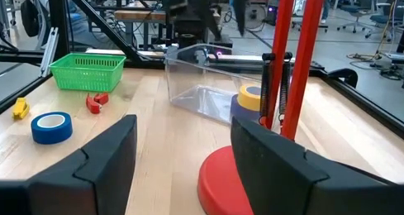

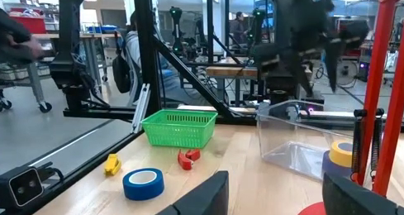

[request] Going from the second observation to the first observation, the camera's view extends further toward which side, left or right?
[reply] right
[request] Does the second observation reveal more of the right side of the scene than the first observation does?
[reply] no
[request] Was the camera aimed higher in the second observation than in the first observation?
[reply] yes
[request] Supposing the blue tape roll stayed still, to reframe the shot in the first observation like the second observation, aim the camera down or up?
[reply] up
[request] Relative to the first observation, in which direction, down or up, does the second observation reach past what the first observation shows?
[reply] up
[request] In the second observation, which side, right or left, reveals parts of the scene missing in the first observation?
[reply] left
